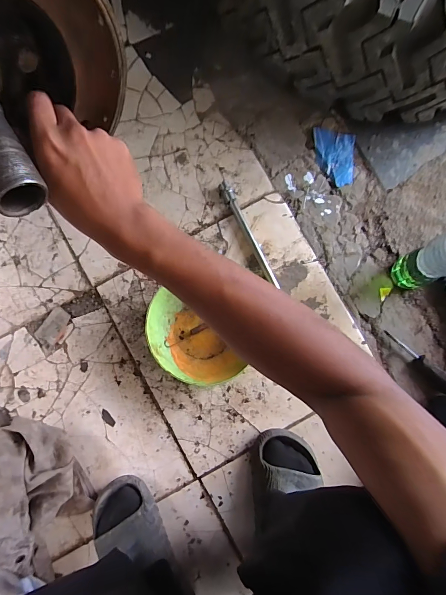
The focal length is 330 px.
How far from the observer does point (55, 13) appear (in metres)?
0.238

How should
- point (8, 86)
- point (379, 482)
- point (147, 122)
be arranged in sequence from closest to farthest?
point (379, 482) → point (8, 86) → point (147, 122)

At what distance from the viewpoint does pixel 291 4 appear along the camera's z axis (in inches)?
21.72

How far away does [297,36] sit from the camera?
58.6cm

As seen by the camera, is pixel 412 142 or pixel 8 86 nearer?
pixel 8 86

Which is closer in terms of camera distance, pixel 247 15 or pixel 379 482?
pixel 379 482

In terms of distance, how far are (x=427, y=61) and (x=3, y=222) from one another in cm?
75.0

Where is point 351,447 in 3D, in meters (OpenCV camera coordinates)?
(0.094, 0.112, 0.239)

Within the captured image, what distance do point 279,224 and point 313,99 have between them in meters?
0.251

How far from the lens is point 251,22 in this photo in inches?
24.26

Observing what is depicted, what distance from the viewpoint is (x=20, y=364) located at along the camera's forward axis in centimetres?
57.8

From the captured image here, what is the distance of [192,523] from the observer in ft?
1.770

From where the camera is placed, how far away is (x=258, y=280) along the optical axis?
308 mm

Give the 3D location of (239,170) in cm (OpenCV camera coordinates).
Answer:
(2.8, -24.2, 68.5)

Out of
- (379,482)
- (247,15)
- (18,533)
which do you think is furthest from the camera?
(247,15)

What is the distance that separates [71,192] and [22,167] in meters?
0.045

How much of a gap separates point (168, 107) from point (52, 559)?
87.2 centimetres

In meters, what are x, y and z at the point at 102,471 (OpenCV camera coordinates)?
(-0.220, 0.317, 0.546)

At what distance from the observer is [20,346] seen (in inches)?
22.99

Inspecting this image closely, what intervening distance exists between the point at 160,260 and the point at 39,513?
20.28 inches

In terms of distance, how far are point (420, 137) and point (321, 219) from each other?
0.255m

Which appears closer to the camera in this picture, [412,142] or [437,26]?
[437,26]

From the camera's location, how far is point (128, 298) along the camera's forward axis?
0.616 metres
